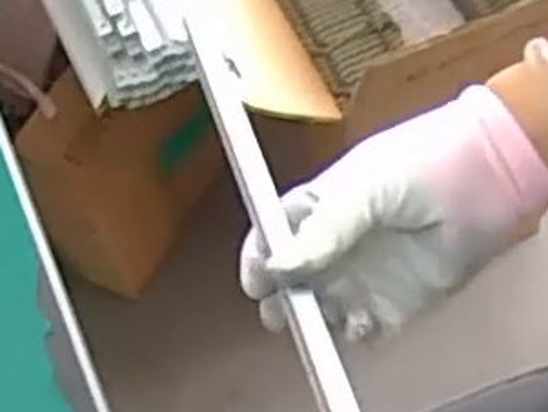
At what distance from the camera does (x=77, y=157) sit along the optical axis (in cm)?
115.2

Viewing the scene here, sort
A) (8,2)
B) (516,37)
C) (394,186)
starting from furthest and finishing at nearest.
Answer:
(8,2)
(516,37)
(394,186)

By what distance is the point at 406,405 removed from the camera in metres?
1.178

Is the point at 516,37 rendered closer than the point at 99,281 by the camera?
Yes

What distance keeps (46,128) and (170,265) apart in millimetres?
213

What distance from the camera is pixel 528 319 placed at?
1.187m

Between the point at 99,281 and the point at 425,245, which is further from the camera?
the point at 99,281

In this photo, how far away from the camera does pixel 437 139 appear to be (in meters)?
0.478

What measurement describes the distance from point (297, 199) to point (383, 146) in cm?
4.8

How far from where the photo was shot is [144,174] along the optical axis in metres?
1.185

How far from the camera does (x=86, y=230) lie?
1180 millimetres

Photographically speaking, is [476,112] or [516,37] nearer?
[476,112]

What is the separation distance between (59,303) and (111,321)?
76.1cm

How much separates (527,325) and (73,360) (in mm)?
833

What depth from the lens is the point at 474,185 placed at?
1.561ft

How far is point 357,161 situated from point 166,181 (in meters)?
0.714

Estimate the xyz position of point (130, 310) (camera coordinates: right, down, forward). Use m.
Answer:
(-0.162, 0.118, 1.212)

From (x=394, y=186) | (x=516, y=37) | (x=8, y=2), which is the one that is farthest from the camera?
(x=8, y=2)

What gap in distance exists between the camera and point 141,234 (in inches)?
47.53

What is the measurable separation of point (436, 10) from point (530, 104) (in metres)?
0.616

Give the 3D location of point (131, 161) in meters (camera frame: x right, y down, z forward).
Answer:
(-0.155, -0.048, 1.174)

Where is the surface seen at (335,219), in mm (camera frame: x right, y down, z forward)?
(27, 6, 469)

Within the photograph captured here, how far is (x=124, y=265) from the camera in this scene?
1211mm
